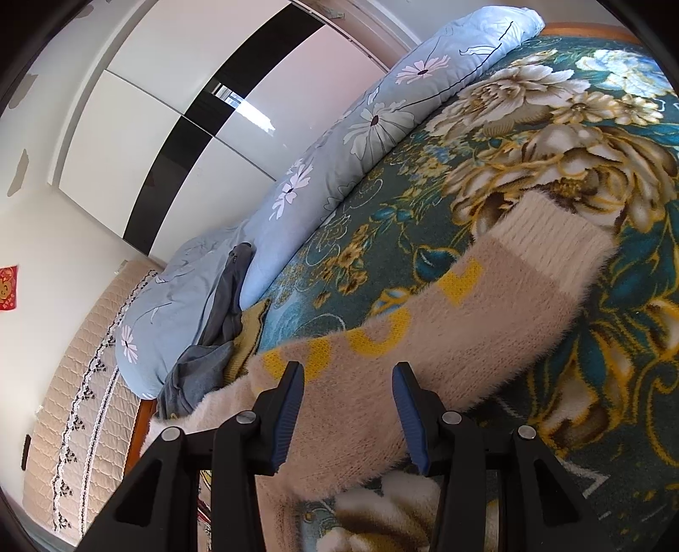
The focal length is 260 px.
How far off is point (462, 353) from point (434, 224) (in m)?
0.144

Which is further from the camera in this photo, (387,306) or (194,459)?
(387,306)

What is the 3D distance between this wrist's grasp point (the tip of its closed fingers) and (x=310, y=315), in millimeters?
202

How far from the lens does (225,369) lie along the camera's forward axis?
15.16 inches

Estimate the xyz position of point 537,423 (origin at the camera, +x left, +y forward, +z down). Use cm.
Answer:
(-9.5, 8.9, 6.2)

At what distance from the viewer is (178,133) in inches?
45.58

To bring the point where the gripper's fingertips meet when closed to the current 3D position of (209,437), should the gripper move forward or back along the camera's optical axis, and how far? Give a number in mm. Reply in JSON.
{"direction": "back", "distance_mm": 59}

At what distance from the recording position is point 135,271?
4.282 feet

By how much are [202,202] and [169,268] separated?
2.310ft

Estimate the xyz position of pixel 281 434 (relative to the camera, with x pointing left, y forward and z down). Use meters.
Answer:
(0.020, 0.076, 0.046)

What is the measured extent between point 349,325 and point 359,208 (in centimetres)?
20.8

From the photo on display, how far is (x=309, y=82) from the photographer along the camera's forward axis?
1.158 metres

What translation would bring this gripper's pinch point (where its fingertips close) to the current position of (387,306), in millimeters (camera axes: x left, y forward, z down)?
(-38, 98, -28)

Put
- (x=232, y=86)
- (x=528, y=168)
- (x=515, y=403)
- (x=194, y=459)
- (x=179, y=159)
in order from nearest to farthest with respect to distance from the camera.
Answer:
(x=194, y=459)
(x=515, y=403)
(x=528, y=168)
(x=232, y=86)
(x=179, y=159)

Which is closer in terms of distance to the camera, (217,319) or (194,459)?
(194,459)

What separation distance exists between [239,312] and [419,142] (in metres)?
0.478

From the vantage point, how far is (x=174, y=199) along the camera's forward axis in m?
1.407

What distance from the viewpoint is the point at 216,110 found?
1.140 meters

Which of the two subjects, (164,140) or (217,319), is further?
(164,140)

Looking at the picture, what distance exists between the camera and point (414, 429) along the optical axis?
0.078 meters

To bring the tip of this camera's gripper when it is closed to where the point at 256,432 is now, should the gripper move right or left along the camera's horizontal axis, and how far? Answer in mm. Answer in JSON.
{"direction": "left", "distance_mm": 29}

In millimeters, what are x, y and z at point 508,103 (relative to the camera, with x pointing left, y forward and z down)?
(-219, 217, -256)

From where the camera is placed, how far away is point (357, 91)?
48.85 inches

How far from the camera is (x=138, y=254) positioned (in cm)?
152.8

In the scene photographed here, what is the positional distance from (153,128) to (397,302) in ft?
6.193

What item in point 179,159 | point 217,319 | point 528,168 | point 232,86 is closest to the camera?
point 528,168

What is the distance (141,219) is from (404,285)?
200.8 centimetres
